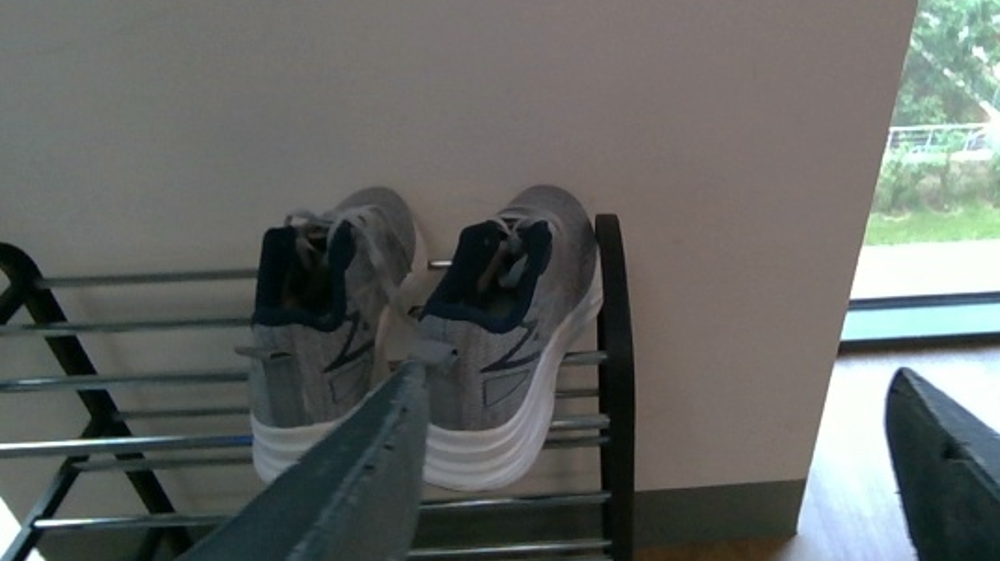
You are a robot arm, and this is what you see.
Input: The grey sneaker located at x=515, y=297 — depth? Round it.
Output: 0.46 m
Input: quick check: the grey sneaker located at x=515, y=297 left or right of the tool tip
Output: left
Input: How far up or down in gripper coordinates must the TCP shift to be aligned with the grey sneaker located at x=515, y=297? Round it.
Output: 0.20 m down
